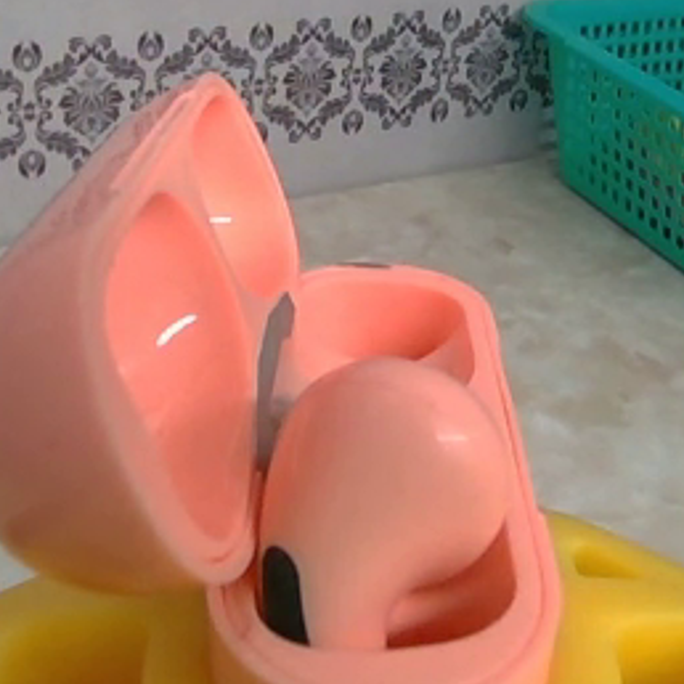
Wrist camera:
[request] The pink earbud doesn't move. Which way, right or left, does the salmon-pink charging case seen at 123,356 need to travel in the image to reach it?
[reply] right
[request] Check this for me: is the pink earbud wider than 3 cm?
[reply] no
